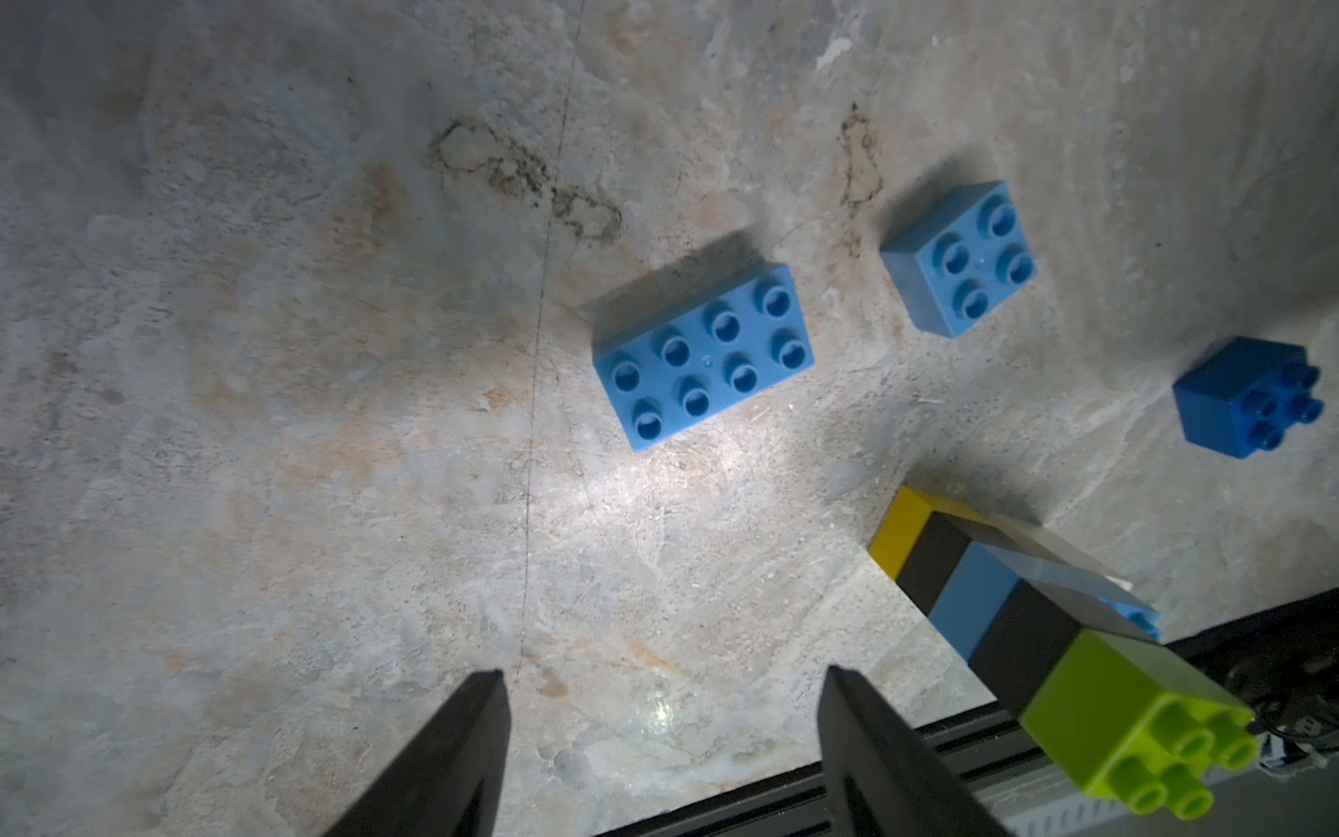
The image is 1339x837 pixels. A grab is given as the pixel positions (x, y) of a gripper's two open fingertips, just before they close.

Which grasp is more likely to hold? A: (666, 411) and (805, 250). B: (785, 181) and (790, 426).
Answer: B

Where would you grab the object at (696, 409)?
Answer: [[666, 265], [727, 425]]

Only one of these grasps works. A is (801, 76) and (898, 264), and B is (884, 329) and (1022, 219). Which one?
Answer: B

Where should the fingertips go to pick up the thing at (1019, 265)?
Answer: [[879, 316], [1016, 204]]

